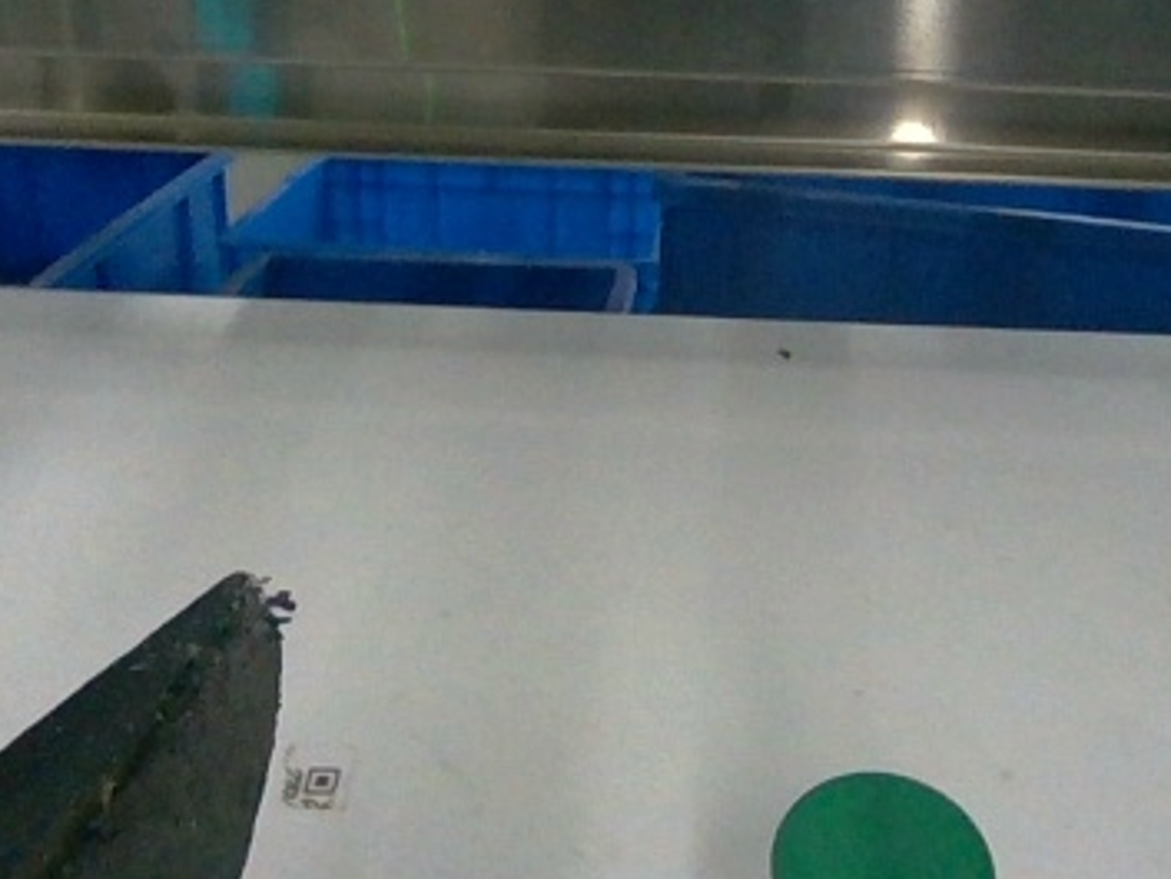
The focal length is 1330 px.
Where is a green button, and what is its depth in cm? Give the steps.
Location: (884, 870)
Opposite edges: (774, 874), (993, 874)
Size in pixels = 993 - 774 = 219 px
True size ≈ 3.7 cm
Depth = focal length * true size / size in pixels = 1330 * 3.7 / 219 = 22.5 cm
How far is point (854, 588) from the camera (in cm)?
39.3
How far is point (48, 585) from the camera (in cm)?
38.5
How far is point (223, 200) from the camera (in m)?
1.499
